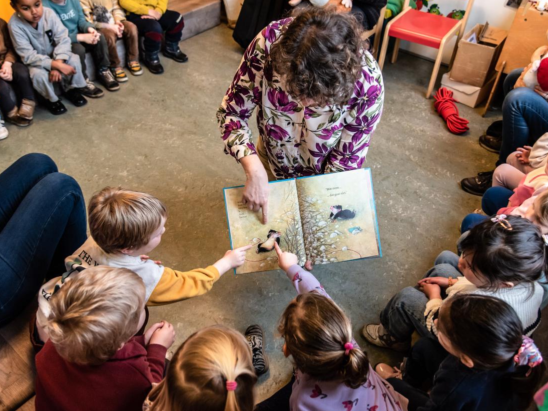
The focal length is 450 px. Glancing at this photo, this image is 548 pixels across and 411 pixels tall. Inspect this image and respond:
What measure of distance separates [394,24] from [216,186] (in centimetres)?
210

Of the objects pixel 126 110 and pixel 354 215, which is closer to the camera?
pixel 354 215

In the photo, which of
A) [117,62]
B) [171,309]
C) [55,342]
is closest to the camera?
[55,342]

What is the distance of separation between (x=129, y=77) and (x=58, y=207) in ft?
7.85

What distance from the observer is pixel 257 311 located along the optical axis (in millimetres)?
2276

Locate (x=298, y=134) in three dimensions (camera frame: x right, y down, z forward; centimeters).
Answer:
(10, -31, 195)

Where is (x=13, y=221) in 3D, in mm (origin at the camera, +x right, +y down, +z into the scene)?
(-1032, 63, 1748)

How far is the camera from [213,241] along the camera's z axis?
261 centimetres

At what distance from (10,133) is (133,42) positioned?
4.24 ft

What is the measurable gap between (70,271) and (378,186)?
2021 mm

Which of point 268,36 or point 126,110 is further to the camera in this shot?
point 126,110

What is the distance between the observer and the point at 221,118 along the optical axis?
1.98m

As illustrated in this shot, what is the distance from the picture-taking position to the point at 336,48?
59.5 inches

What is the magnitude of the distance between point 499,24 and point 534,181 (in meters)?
2.35

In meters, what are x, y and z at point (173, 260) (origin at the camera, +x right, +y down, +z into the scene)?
(-0.56, 0.31, 2.49)

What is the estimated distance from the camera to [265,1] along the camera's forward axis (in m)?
4.11

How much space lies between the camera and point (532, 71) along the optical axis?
9.41 ft

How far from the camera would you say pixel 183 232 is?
265 centimetres

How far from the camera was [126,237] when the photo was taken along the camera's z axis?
1520mm

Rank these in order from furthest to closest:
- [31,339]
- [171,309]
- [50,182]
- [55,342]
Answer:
[171,309]
[50,182]
[31,339]
[55,342]

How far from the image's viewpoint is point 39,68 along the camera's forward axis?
3.34 m

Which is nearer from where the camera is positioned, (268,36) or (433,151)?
(268,36)

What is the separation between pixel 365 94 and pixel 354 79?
0.61ft
